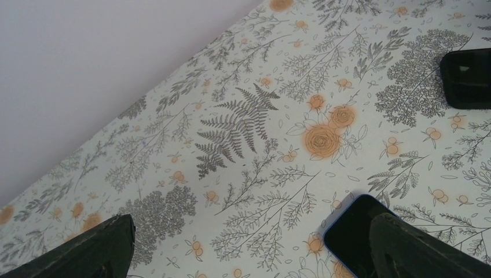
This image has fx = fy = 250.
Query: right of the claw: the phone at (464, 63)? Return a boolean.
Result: true
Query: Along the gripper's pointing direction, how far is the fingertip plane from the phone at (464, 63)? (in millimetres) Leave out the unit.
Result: 230
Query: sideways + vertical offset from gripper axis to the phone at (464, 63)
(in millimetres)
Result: 249 to the right and 28 up
